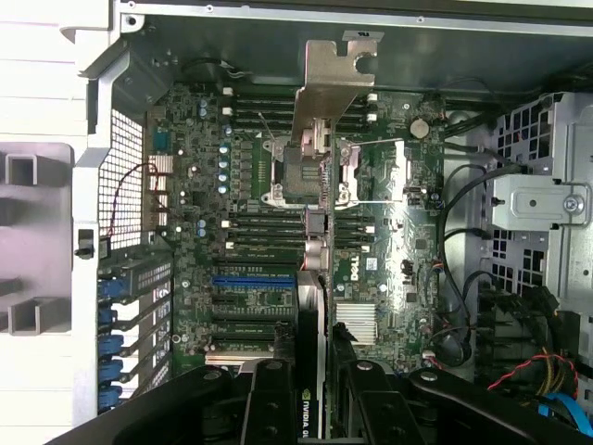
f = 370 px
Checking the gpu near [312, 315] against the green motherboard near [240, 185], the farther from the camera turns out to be the green motherboard.
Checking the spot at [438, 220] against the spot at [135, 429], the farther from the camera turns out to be the spot at [438, 220].
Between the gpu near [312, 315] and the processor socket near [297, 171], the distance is 261 millimetres.
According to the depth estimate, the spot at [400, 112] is 386 millimetres from the camera.
